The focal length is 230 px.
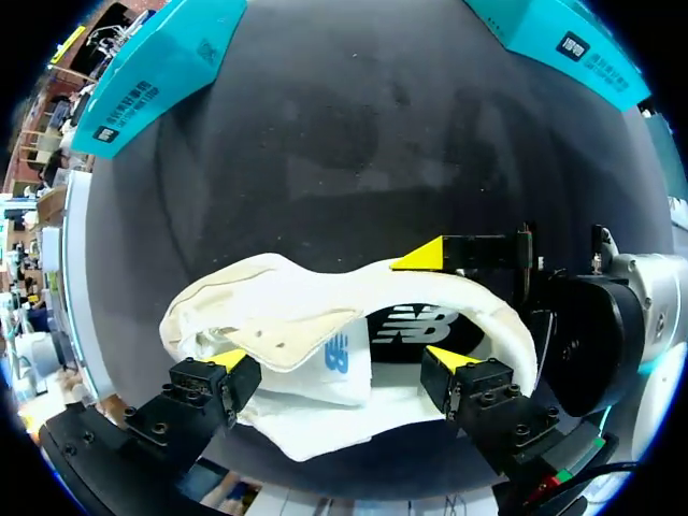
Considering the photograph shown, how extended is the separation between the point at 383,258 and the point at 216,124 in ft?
0.827

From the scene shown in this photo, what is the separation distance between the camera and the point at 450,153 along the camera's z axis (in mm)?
168

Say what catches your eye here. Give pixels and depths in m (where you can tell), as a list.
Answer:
- cream tongue (268, 311)
- dark insole (413, 325): 0.145 m

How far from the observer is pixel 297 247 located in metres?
0.197

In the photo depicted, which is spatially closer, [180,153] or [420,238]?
[420,238]

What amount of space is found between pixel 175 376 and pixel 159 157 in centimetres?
33.7

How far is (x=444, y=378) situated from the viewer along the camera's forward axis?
7.7 cm

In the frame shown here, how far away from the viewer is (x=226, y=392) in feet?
0.230

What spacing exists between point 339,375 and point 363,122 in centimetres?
20.3

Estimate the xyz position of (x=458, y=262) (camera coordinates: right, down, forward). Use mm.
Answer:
(69, 0, 124)

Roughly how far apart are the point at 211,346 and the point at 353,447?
20.3 centimetres

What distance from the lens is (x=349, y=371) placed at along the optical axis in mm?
111

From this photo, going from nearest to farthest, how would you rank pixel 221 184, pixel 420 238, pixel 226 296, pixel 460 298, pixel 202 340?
1. pixel 460 298
2. pixel 202 340
3. pixel 226 296
4. pixel 420 238
5. pixel 221 184

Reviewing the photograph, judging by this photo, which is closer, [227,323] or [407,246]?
[227,323]

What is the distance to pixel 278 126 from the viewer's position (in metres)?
0.195

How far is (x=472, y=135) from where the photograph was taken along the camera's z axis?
0.532 feet

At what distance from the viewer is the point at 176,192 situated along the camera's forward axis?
0.224 meters

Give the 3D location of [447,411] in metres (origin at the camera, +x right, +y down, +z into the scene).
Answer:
(0.042, 0.058, 0.069)
